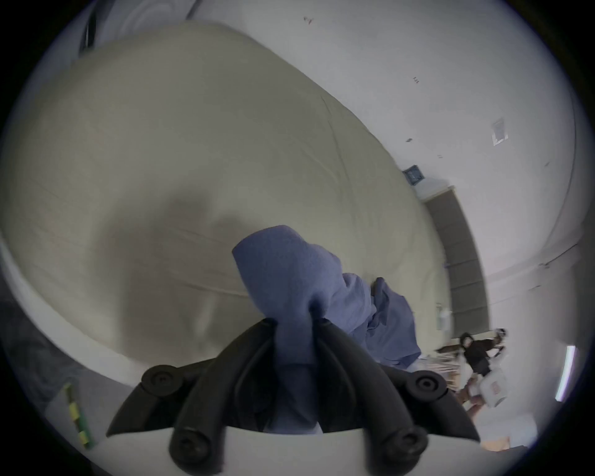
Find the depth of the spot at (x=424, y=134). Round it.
85 cm
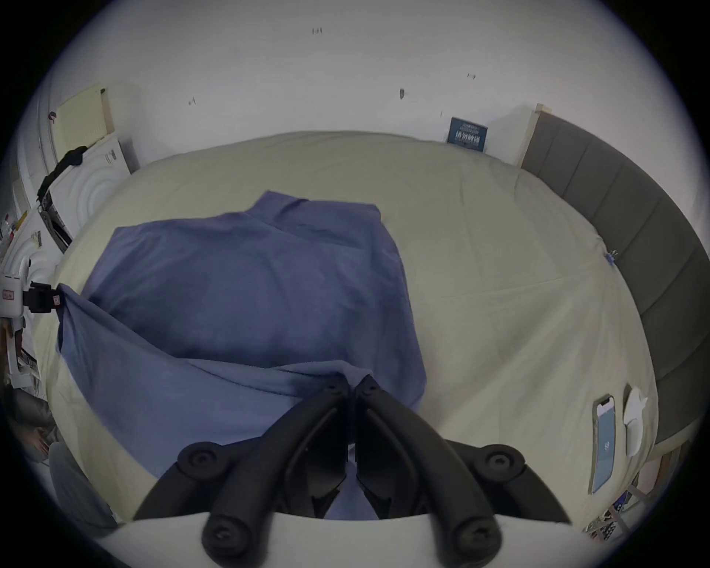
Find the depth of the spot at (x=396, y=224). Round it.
28 cm
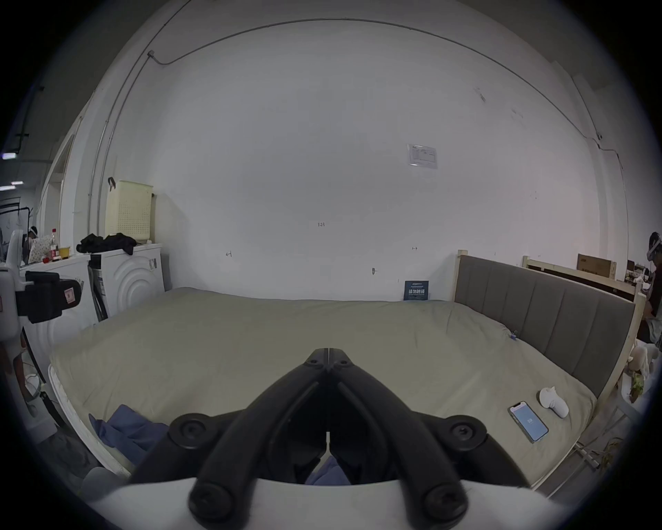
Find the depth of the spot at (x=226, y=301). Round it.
105 cm
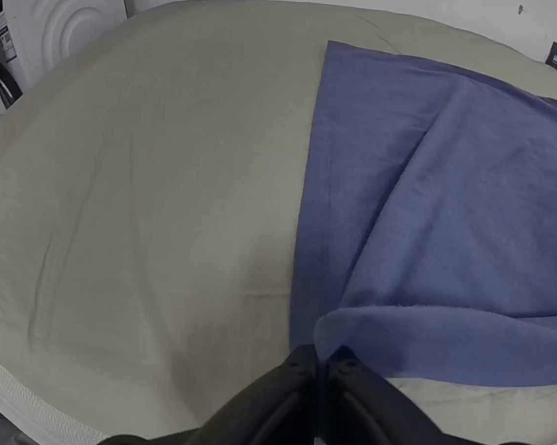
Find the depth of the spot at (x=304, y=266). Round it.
17 cm
